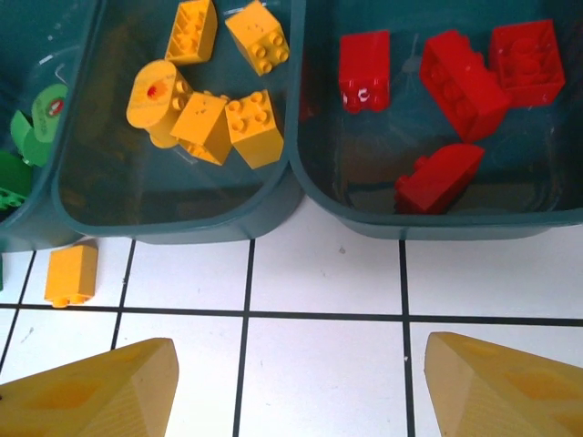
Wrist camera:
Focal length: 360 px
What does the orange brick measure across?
about 37 mm
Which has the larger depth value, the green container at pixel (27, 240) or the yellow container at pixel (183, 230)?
the green container
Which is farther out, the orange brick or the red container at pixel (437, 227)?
the orange brick
